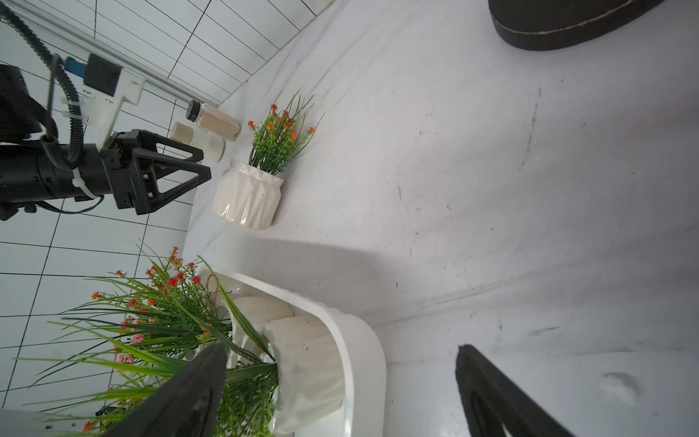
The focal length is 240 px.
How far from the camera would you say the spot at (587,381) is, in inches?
Approximately 5.4 in.
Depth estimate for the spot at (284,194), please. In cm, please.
Its depth is about 40.1 cm.
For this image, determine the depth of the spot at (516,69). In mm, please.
Maybe 198 mm.
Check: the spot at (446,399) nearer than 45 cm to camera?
Yes.
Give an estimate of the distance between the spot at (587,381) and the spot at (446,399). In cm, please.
That's roughly 8.6 cm.
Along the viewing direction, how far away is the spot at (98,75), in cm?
Its depth is about 26.3 cm.
